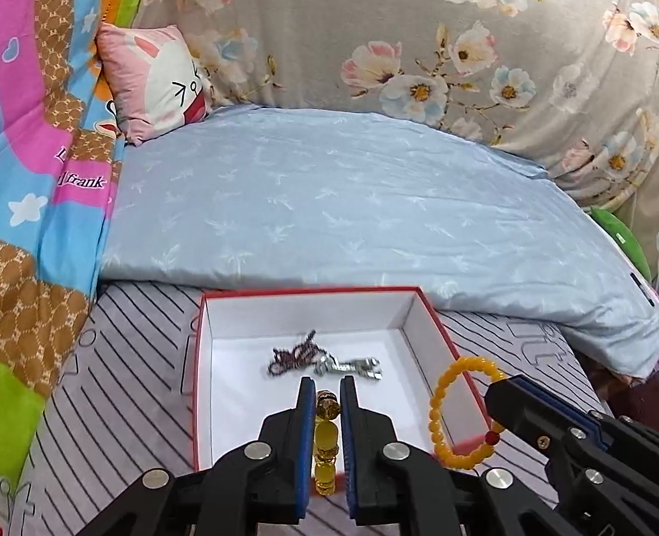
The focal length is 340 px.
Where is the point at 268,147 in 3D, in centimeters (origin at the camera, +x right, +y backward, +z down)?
(-13.8, -72.9, -28.0)

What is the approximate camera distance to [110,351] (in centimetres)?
29.8

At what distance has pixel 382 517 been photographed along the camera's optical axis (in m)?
0.061

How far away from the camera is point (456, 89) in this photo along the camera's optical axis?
3.083 feet

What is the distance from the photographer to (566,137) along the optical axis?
3.010 ft

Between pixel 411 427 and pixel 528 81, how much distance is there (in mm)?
1140

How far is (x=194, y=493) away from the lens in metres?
0.063

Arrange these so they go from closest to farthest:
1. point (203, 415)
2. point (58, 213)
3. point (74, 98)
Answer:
1. point (203, 415)
2. point (58, 213)
3. point (74, 98)

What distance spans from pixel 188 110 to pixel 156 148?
224 millimetres

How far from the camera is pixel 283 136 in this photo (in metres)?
0.815

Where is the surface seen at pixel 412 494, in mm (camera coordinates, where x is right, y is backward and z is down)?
(18, -59, 48)

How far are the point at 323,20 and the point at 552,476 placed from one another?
3.560ft

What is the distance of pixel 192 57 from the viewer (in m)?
0.855

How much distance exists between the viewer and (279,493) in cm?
6.5

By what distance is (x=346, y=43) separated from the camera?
0.852m

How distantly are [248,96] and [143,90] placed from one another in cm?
39.7

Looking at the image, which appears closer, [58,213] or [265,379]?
[265,379]

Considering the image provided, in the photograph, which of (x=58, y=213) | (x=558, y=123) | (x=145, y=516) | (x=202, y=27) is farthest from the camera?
(x=558, y=123)

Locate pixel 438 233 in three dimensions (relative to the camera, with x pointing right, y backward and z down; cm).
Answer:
(17.9, -53.0, -5.9)

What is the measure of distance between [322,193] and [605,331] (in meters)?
0.576

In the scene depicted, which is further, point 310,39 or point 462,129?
point 462,129

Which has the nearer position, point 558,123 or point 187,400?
point 187,400

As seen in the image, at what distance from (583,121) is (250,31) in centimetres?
114.0
